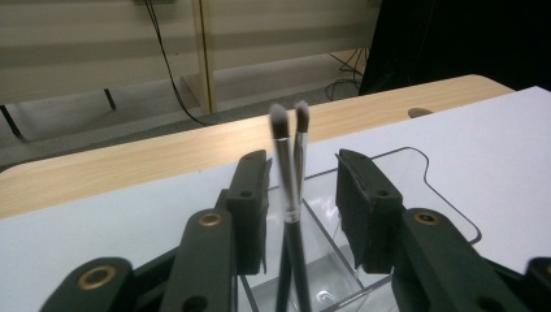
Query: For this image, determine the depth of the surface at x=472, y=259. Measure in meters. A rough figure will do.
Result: approximately 0.06 meters
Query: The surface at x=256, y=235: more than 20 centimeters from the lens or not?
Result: no
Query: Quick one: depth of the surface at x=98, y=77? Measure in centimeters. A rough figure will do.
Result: approximately 116 centimeters
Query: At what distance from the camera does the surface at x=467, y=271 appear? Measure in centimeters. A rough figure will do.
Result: approximately 5 centimeters
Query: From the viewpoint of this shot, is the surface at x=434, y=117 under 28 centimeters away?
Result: no
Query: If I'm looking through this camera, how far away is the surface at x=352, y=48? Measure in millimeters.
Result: approximately 1761 millimeters
